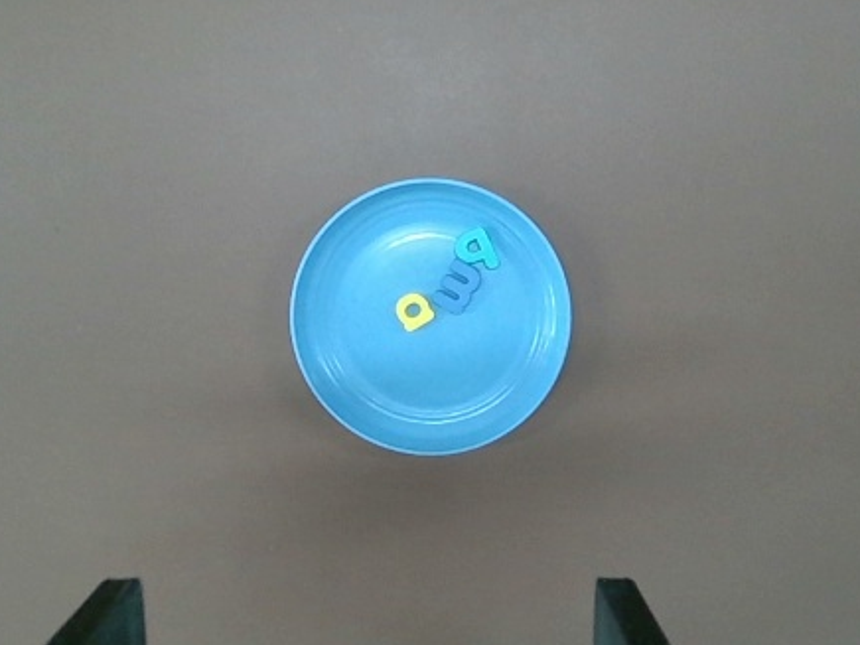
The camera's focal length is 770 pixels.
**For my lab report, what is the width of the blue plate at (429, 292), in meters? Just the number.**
0.198

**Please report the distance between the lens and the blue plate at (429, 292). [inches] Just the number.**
21.8

